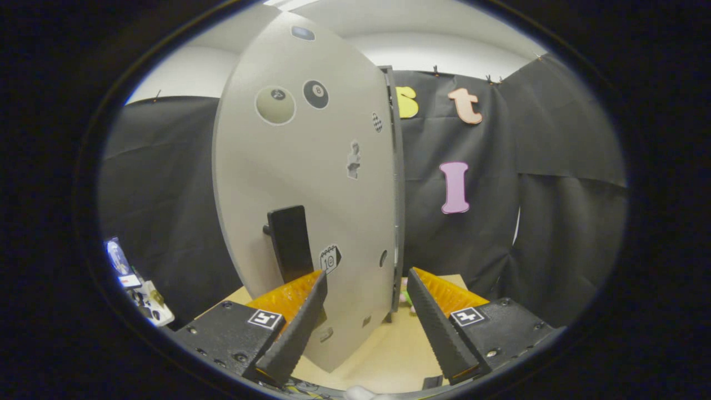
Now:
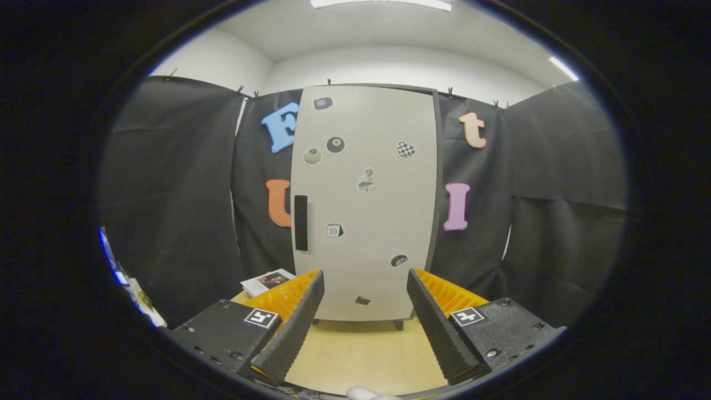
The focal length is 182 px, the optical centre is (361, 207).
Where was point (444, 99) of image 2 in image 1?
[430, 77]
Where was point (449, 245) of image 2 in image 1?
[451, 230]
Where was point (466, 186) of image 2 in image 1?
[464, 165]
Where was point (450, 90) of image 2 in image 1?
[435, 68]
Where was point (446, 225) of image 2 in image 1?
[445, 208]
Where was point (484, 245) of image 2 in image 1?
[490, 229]
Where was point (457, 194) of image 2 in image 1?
[454, 173]
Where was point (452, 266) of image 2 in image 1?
[457, 254]
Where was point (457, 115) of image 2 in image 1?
[446, 92]
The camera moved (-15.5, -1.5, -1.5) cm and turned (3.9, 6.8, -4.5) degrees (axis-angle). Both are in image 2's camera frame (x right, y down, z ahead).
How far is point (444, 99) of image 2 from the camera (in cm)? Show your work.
In image 1: (430, 77)
Lens distortion: too large to triangulate
Depth: about 91.1 cm
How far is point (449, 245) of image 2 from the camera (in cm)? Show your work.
In image 1: (451, 230)
Lens distortion: too large to triangulate
Depth: about 99.8 cm
